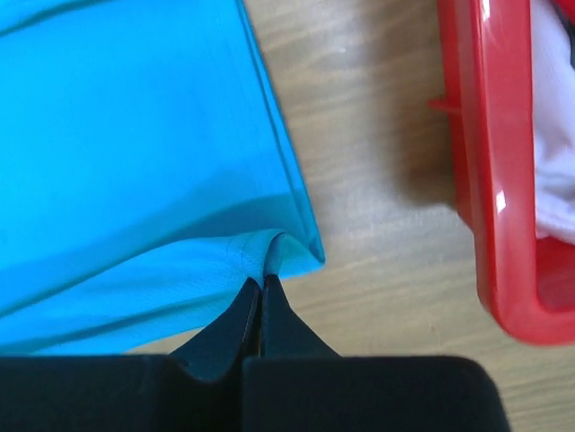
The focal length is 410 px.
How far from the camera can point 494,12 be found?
0.326 ft

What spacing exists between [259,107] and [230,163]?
1.11 inches

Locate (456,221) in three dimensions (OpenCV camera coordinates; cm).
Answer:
(8.2, 0.3, 20.1)

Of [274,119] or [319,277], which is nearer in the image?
[274,119]

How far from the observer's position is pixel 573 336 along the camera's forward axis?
129mm

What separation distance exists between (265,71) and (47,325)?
17.3cm

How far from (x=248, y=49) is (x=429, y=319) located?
162 mm

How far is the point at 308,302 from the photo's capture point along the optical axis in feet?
0.707

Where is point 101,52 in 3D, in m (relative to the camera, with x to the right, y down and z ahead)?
(-0.079, -0.069, 0.173)

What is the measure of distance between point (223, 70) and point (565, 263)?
0.152 m

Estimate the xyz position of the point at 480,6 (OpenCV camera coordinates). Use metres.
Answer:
(0.046, -0.050, 0.099)

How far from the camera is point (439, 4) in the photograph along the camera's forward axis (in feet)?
0.547

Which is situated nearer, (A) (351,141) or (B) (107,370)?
(B) (107,370)

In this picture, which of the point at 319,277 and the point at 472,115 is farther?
the point at 319,277

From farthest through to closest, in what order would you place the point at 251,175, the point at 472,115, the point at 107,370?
the point at 251,175 → the point at 472,115 → the point at 107,370

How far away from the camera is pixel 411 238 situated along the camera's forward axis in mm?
203

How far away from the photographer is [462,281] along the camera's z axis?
0.211m

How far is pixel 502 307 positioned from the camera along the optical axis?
125 millimetres

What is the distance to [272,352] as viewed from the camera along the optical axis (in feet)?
0.262

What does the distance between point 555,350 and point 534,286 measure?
0.450 feet

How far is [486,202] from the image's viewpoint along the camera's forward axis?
117mm

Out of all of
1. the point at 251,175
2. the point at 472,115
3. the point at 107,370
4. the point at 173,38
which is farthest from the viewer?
the point at 251,175
